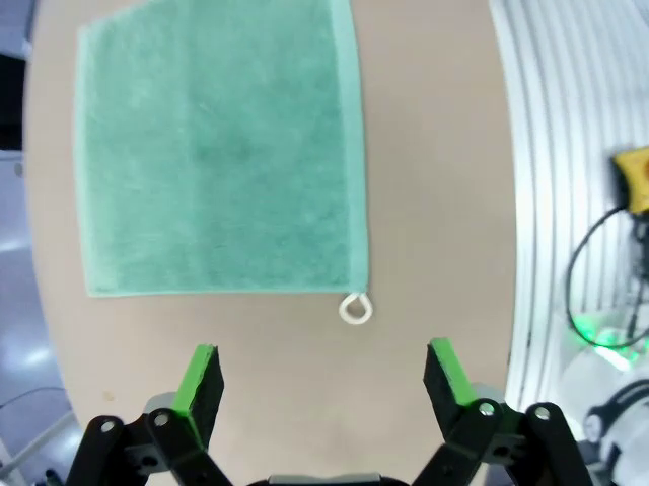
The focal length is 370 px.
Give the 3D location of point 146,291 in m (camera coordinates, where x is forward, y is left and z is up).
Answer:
(0.378, 0.198, -0.047)

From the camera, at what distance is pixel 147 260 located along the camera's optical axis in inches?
14.59

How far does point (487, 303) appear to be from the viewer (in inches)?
12.64

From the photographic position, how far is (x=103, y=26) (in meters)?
0.34

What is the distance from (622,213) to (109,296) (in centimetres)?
69.5

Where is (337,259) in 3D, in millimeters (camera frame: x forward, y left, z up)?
(337, -13, -10)

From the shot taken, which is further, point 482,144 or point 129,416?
point 129,416

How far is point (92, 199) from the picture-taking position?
37.2cm

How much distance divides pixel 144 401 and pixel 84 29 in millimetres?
491

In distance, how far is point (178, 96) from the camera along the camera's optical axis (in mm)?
334

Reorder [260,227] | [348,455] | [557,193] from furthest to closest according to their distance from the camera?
1. [557,193]
2. [348,455]
3. [260,227]

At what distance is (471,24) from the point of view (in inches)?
10.97

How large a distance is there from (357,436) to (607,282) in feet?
1.36

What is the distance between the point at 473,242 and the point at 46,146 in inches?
20.56

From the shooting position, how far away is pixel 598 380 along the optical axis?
373 millimetres

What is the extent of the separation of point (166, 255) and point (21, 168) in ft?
6.00

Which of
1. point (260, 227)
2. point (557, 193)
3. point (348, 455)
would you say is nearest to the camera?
point (260, 227)

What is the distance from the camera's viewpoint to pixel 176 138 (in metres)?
0.34

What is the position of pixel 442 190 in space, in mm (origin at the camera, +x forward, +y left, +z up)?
(312, -105, 52)

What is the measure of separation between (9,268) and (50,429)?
1135mm

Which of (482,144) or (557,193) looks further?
(557,193)

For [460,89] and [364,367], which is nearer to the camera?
[460,89]

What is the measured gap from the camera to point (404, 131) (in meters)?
0.31
